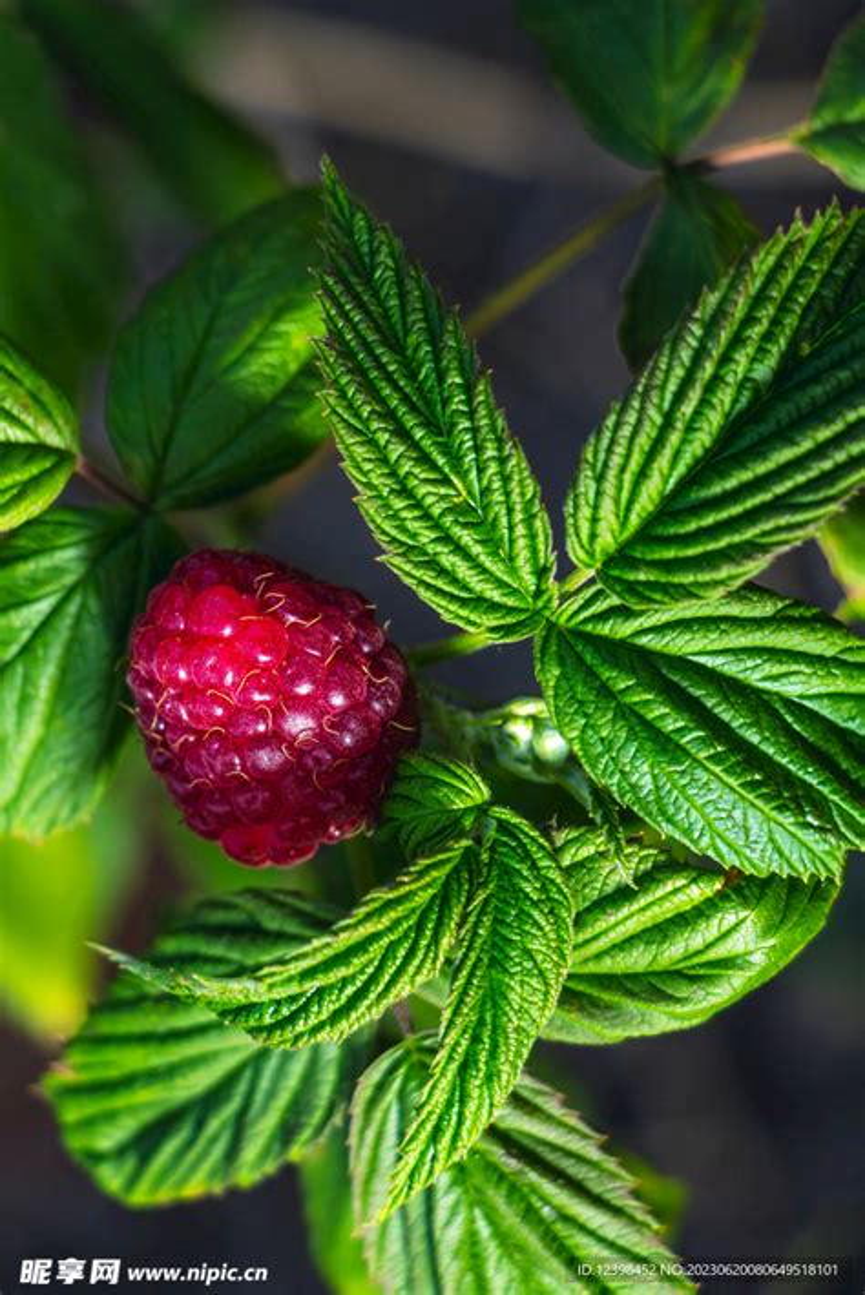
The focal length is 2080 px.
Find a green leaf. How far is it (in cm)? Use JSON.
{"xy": [427, 436], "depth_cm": 13.1}
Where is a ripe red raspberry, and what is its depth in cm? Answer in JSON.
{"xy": [269, 703], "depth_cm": 13.4}
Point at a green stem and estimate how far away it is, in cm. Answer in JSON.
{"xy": [612, 223], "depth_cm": 16.5}
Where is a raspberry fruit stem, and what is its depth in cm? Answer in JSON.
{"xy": [448, 648], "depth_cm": 14.2}
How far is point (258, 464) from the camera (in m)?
0.149
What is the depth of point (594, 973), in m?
0.140
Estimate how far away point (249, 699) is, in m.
0.134
